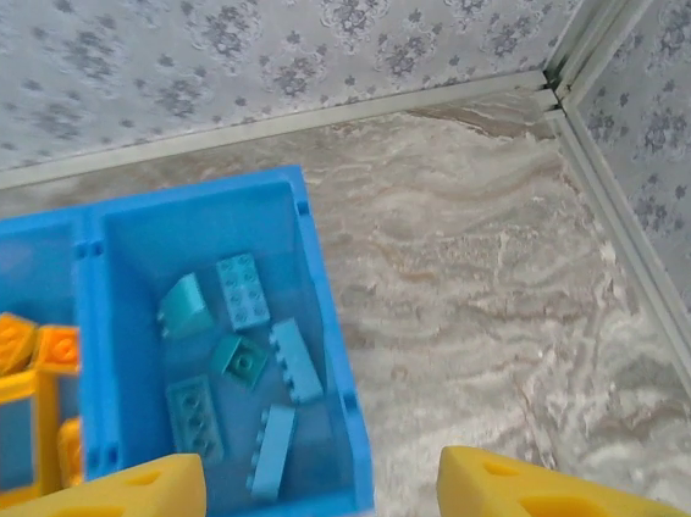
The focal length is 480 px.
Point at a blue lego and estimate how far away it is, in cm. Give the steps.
Pixel: (274, 438)
Endpoints: (260, 497), (281, 406)
Apparent span = sqrt((281 - 260)^2 + (497 - 406)^2) = 93 px
Real span: about 6.5 cm
Depth = focal length * real span / apparent span = 480 * 6.5 / 93 = 33.5 cm
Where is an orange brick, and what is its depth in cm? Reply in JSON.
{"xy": [3, 352], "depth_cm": 38.0}
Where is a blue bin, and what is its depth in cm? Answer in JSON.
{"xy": [103, 261], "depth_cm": 31.4}
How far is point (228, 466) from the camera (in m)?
0.37
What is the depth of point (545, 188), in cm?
46.8
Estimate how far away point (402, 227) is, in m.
0.45
